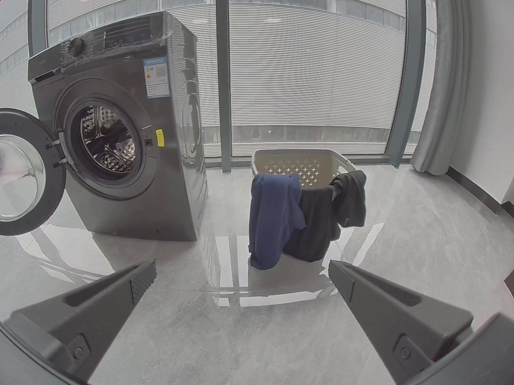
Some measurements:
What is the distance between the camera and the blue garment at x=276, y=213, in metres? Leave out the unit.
0.540

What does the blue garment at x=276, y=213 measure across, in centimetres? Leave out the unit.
18.9

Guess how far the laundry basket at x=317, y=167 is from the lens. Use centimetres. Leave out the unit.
81.4

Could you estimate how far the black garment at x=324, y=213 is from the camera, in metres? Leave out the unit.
0.577

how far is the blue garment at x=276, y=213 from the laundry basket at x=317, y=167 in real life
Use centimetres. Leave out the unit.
39.4

